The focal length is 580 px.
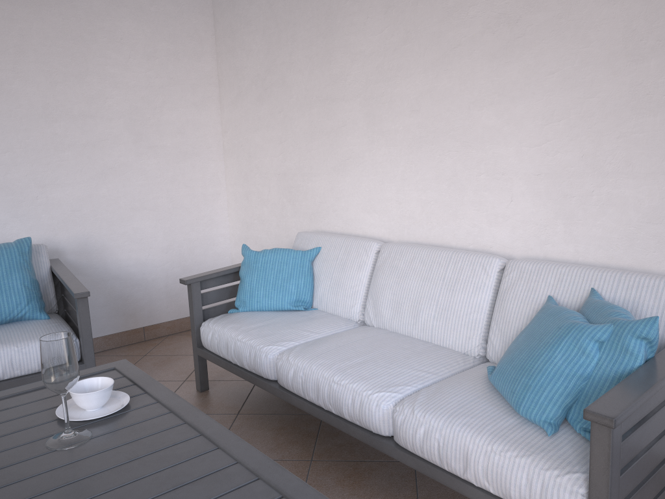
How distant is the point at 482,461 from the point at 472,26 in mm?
1686

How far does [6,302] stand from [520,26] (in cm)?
264

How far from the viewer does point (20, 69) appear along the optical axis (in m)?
3.22

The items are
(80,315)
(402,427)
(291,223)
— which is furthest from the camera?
(291,223)

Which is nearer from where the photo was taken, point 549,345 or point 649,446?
point 649,446

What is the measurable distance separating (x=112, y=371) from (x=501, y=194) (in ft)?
5.36

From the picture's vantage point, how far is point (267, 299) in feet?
9.38

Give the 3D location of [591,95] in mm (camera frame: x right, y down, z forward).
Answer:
(907, -537, 2014)

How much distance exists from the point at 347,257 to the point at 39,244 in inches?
67.8

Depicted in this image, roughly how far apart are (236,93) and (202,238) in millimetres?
1012

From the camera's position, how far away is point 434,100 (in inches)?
101

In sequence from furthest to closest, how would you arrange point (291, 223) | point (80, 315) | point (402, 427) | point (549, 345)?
point (291, 223) → point (80, 315) → point (402, 427) → point (549, 345)

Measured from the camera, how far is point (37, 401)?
1.77 m

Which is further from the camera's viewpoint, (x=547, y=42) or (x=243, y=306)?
(x=243, y=306)

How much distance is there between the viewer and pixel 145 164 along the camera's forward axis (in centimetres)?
372

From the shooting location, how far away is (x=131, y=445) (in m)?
1.47

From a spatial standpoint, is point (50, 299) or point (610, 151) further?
point (50, 299)

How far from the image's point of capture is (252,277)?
115 inches

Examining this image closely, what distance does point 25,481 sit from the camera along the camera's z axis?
1.33 meters

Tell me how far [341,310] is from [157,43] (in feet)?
7.22

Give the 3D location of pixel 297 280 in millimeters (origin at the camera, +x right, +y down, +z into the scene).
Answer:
(-174, 155, 2889)

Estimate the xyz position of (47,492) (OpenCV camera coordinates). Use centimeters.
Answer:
(-63, 54, 128)

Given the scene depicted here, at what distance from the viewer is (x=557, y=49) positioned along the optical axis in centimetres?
209
